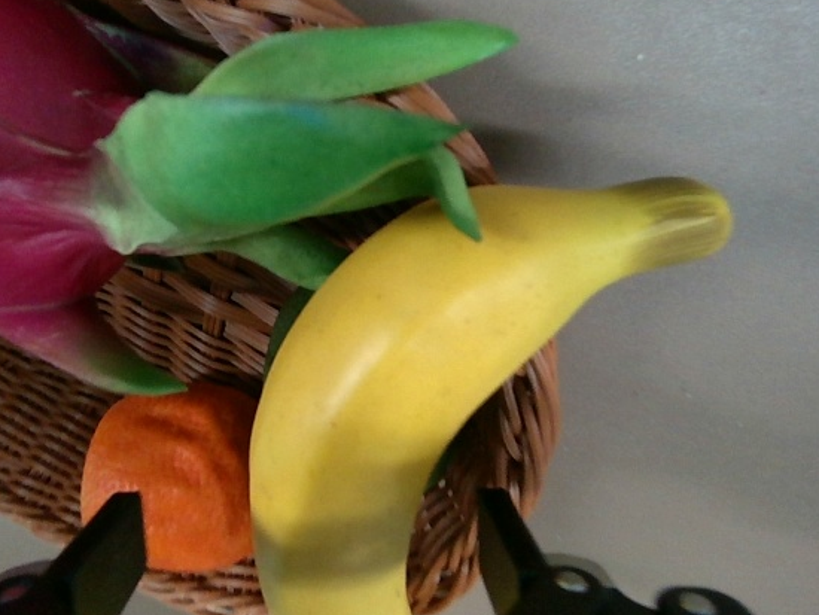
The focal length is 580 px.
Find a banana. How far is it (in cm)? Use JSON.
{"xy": [377, 381], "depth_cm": 11.0}
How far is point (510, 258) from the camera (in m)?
0.107
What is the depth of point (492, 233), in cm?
10.9
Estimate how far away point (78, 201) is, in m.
0.127
